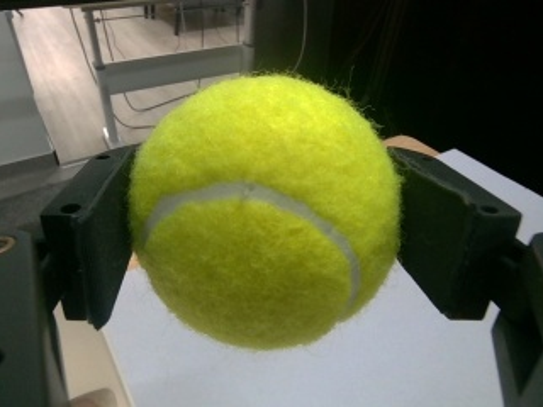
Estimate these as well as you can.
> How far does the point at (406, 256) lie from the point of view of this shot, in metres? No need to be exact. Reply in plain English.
About 0.1 meters from the camera.
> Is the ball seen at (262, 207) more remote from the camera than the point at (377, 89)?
No.
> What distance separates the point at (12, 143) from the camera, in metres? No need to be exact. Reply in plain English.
1.4 meters, roughly.
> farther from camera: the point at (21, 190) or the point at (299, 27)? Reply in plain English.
That would be the point at (299, 27).
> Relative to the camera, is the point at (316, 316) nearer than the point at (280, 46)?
Yes.
